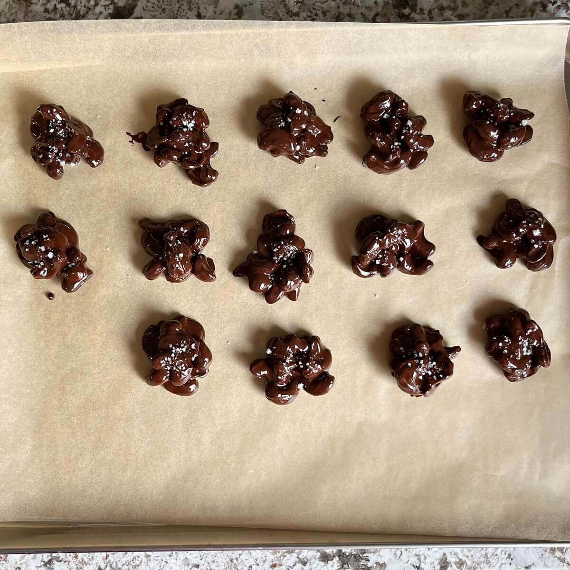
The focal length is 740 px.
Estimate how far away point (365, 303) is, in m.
0.469
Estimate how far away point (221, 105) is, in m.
0.460
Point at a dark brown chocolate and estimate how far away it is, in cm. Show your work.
Pixel: (278, 260)
Edge pixels: (272, 302), (284, 210)
Size in the image = √((284 - 272)² + (302 - 210)²) = 93 px
True size ≈ 5.7 cm
Distance = focal length × true size / size in the image = 740 × 5.7 / 93 = 45.4 cm
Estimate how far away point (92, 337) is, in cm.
45.9
